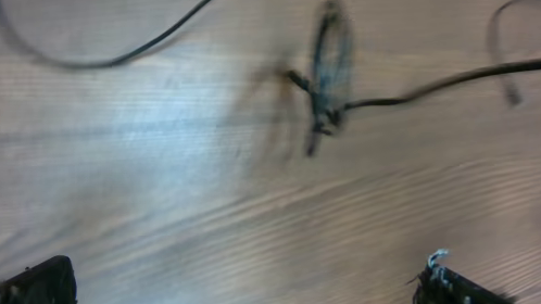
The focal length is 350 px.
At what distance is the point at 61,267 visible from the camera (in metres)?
0.086

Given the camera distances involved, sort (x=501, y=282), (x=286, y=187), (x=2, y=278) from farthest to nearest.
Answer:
(x=501, y=282)
(x=286, y=187)
(x=2, y=278)

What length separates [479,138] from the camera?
1.799 ft

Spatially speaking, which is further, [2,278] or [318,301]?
[318,301]

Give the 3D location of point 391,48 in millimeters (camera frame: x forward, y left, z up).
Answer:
(497, -167, 144)

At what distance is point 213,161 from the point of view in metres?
0.389

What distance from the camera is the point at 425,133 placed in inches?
20.01

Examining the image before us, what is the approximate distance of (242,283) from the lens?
1.286 feet

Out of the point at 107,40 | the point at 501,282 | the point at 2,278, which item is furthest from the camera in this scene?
the point at 501,282

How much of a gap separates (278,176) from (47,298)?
1.129 feet

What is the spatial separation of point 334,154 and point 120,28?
0.285 meters

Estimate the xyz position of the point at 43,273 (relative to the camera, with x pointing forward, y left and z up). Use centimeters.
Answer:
(7.8, 5.2, -2.8)

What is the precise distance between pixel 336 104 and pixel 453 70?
0.216 m

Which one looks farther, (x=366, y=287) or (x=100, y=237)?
(x=366, y=287)

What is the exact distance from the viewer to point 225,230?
1.275ft

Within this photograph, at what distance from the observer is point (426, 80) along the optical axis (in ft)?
1.694

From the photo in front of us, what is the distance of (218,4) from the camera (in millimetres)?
405

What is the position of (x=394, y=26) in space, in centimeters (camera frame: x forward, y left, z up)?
(50.2, -17.3, 17.5)

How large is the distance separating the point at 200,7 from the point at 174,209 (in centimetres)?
22.8

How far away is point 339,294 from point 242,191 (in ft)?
0.589

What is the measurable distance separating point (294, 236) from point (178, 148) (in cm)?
17.0

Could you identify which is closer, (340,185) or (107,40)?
(107,40)

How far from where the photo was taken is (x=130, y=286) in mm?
348
